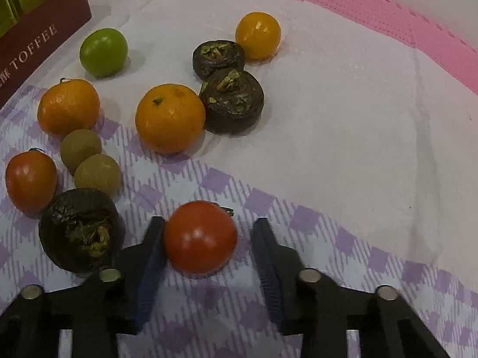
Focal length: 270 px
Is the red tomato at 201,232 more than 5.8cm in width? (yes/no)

no

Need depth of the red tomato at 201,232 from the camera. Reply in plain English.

About 10.3cm from the camera.

